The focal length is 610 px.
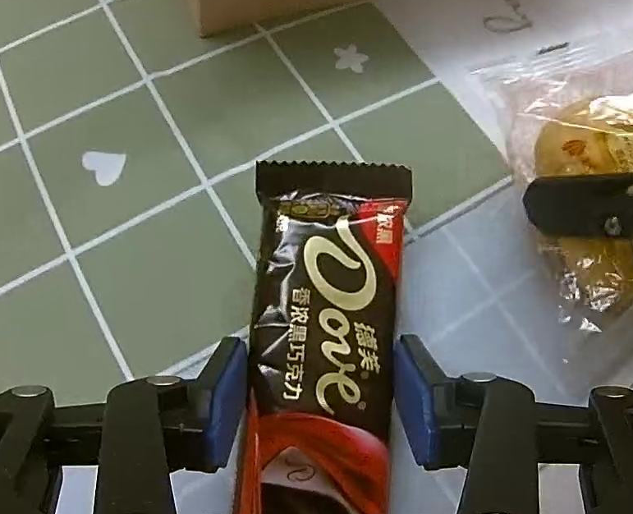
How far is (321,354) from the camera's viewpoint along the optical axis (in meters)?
0.155

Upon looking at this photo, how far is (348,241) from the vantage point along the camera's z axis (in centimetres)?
17.0

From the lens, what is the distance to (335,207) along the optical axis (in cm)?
17.9

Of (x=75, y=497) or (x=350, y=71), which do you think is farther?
(x=350, y=71)

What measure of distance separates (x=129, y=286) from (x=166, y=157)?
1.84 inches

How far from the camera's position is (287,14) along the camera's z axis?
0.230m

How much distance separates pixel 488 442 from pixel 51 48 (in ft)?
0.696

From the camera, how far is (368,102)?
8.60 inches

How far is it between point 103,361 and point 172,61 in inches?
4.42

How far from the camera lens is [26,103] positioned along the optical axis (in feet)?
0.667

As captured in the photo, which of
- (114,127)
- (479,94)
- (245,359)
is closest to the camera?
(245,359)

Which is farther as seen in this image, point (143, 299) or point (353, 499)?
point (143, 299)

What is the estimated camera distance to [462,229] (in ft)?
0.664

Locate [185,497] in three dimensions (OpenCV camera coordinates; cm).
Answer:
(-3.6, 6.7, 16.0)

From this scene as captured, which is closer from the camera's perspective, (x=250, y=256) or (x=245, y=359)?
(x=245, y=359)

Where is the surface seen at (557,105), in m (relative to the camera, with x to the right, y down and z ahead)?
(0.076, -0.047, 0.179)

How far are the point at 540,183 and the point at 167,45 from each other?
14.4cm

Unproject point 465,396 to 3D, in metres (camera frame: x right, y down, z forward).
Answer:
(0.026, 0.025, 0.106)

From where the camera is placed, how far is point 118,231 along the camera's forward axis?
189 millimetres

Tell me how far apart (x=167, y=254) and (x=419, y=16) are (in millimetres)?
142

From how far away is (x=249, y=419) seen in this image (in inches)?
5.85

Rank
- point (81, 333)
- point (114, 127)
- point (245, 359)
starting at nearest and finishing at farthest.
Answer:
point (245, 359) → point (81, 333) → point (114, 127)

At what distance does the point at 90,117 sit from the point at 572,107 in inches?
6.41
